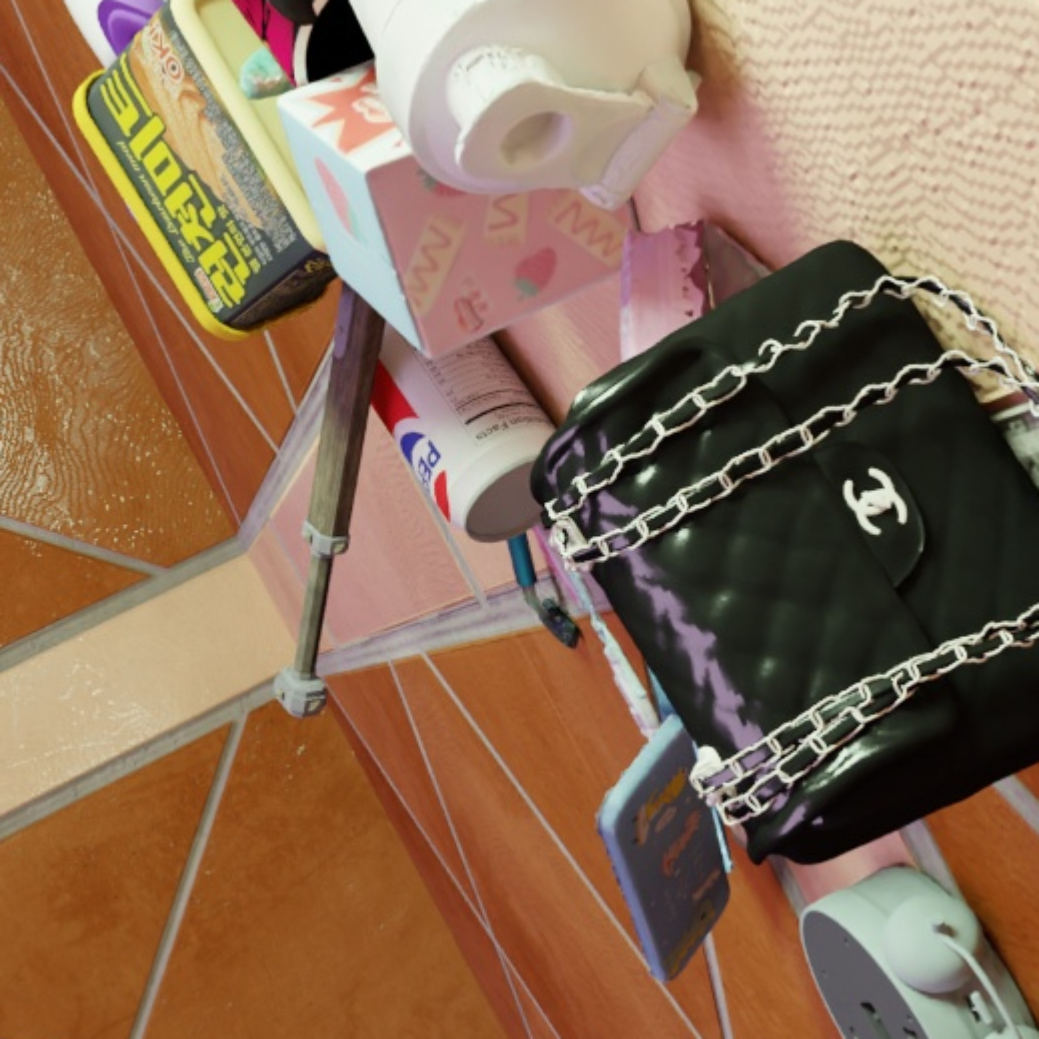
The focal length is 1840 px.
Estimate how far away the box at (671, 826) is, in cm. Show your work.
Endpoints: (663, 704), (667, 981)
Actual size ≈ 13.3 cm
Size in the image = √((667 - 663)² + (981 - 704)²) = 277 px
Depth = focal length × actual size / size in the image = 1840 × 13.3 / 277 = 88.3 cm
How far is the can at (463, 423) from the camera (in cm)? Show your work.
Endpoints: (385, 330), (522, 535)
Actual size ≈ 12.4 cm
Size in the image = √((522 - 385)² + (535 - 330)²) = 247 px
Depth = focal length × actual size / size in the image = 1840 × 12.4 / 247 = 92.4 cm
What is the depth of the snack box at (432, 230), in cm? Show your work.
Endpoints: (282, 94), (613, 275)
Actual size ≈ 14.0 cm
Size in the image = √((613 - 282)² + (275 - 94)²) = 377 px
Depth = focal length × actual size / size in the image = 1840 × 14.0 / 377 = 68.3 cm
